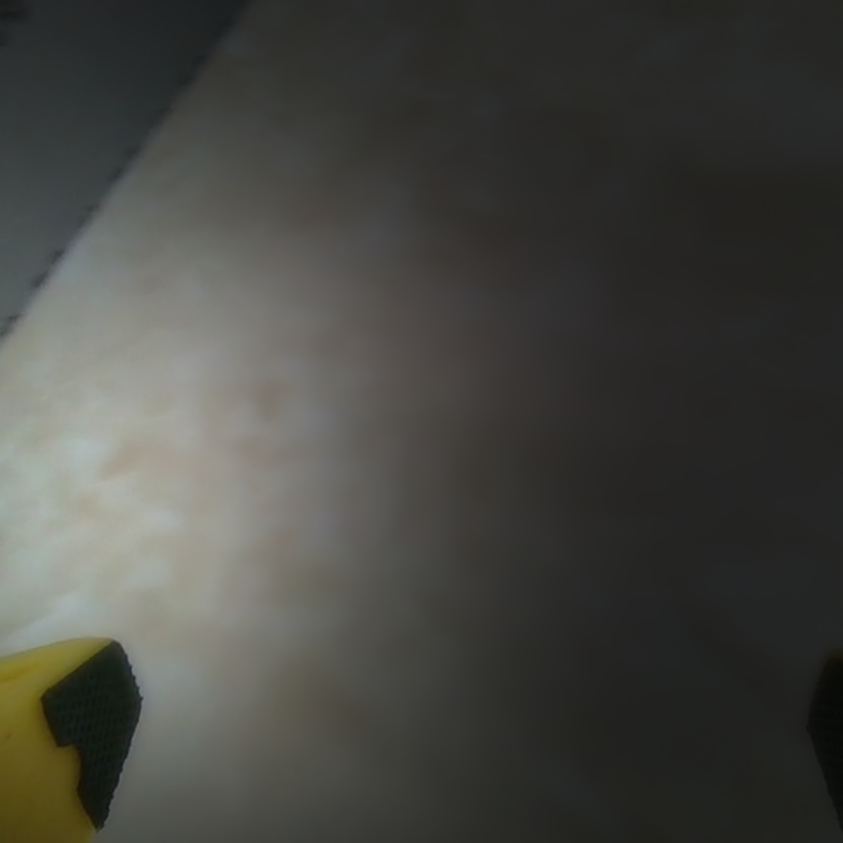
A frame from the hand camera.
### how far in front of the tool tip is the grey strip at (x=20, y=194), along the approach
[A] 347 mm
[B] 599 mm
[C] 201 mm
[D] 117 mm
C

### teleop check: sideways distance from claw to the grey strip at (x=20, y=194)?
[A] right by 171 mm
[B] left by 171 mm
B

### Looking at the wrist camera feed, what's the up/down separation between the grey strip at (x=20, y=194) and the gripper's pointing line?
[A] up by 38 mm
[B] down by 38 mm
A

